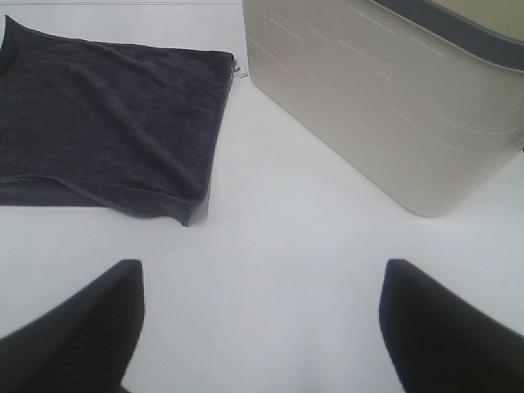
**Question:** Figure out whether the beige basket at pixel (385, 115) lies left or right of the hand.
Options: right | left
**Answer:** right

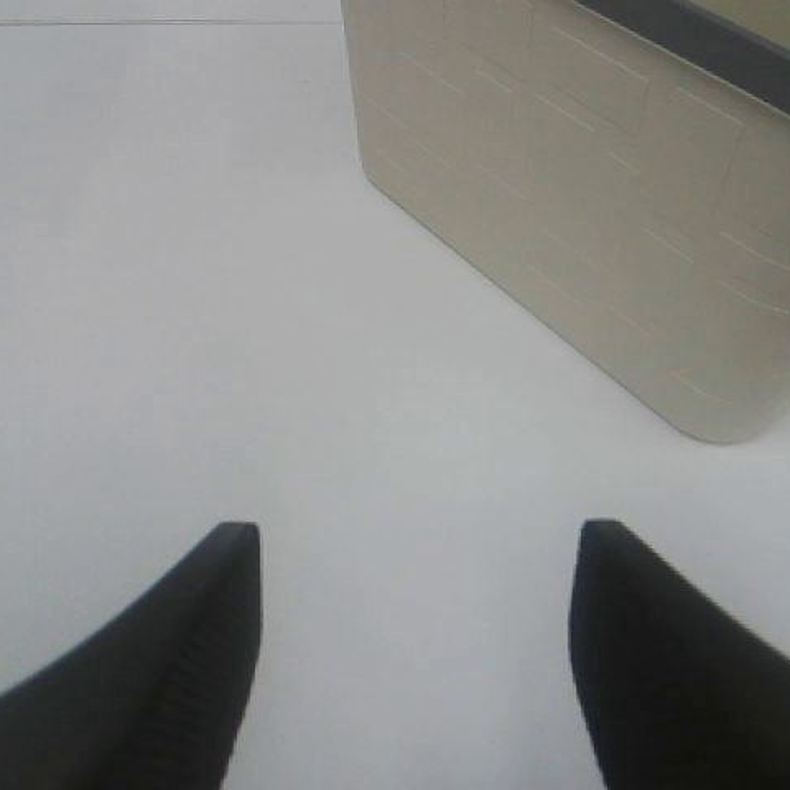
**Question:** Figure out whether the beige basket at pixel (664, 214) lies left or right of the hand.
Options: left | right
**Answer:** right

